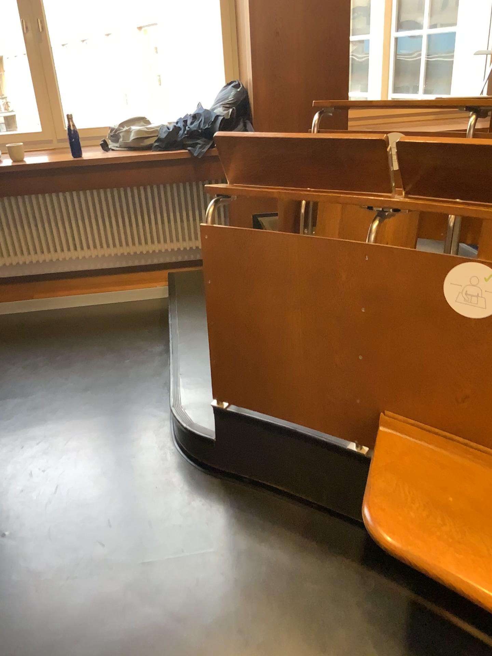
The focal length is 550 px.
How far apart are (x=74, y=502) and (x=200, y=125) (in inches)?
95.8

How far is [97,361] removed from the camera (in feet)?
9.90

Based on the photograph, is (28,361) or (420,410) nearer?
(420,410)

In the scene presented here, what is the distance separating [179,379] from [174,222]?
179 cm

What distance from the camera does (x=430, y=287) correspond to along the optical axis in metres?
1.36

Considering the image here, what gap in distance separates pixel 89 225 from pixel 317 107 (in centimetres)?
175

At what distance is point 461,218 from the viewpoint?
179 centimetres

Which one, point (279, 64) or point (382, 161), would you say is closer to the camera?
point (382, 161)

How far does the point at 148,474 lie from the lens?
7.07 feet

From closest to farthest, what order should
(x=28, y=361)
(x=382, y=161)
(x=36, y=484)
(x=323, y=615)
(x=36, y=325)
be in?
1. (x=382, y=161)
2. (x=323, y=615)
3. (x=36, y=484)
4. (x=28, y=361)
5. (x=36, y=325)

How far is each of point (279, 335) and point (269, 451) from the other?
1.55 ft

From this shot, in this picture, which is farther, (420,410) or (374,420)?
(374,420)

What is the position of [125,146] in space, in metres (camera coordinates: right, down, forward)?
(-0.80, -1.17, 3.66)

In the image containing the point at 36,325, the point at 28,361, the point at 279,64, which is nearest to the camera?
the point at 28,361

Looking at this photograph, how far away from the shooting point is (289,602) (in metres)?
1.61

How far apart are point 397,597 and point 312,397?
63 cm

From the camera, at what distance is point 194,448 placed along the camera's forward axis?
2.17 meters

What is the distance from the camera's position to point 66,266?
13.0 feet

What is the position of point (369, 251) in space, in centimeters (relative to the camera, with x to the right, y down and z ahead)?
(32, -18, 142)

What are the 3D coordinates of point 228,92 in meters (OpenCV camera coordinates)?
(-0.11, -1.45, 3.47)

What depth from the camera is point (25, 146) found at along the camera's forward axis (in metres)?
3.76

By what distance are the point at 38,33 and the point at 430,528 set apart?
3796 millimetres

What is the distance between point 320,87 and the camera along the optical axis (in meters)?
3.35
